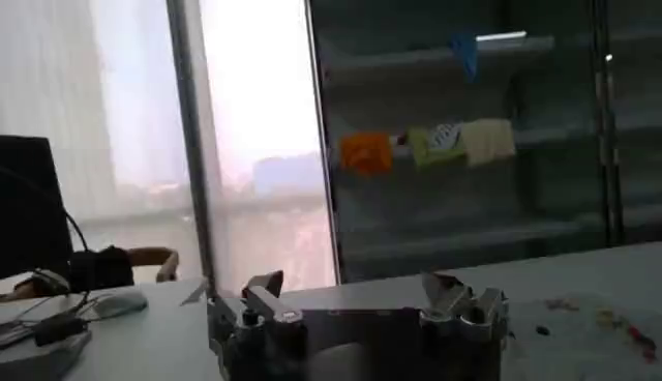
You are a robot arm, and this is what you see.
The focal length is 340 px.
1. Quick check: how far is the surface at (504, 284) from the surface at (515, 234)? A rough figure will do.
approx 0.7 m
2. What's the camera depth reading for the surface at (599, 195)? A rough figure will do.
The depth is 1.2 m.
3. So how far away from us is the surface at (601, 311) in this picture? A rough figure will do.
I'd estimate 0.5 m.
4. how far away is the surface at (360, 117) from the camera in this shot
A rough figure will do.
It's 1.6 m away.
5. Looking at this photo, what's the depth of the surface at (141, 240)? A rough figure will do.
Maybe 1.9 m.
6. Depth comparison between the surface at (504, 284) and the surface at (518, 173): which is farther?
The surface at (518, 173) is further.
